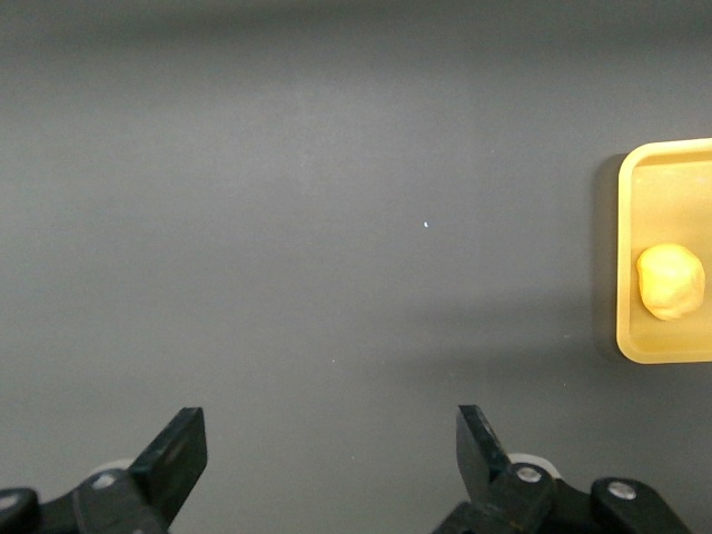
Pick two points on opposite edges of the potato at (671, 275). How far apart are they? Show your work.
Real span: about 8.7 cm
Opposite edges: (669, 244), (674, 320)
Span in pixels = sqrt((674 - 669)^2 + (320 - 244)^2) = 76 px
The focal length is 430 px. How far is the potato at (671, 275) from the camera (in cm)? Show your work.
Distance from the camera = focal length * real span / span in pixels = 430 * 8.7 / 76 = 49.2 cm
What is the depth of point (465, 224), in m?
0.545
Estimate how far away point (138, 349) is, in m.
0.608
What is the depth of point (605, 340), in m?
0.550
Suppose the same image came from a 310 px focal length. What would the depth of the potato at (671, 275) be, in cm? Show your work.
Distance from the camera = focal length * real span / span in pixels = 310 * 8.7 / 76 = 35.5 cm
